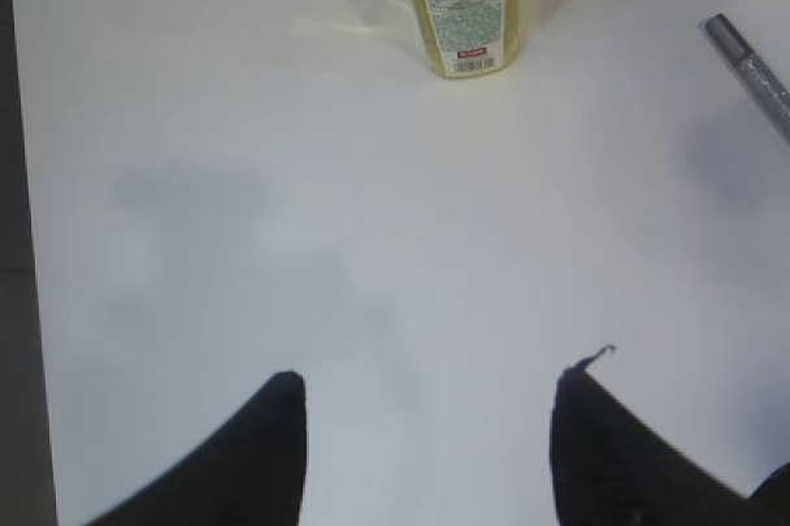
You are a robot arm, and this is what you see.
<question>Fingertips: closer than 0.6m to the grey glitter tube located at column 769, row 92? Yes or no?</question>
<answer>yes</answer>
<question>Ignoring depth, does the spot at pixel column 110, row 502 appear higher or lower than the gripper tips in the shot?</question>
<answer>lower</answer>
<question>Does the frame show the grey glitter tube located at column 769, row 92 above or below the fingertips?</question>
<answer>above</answer>
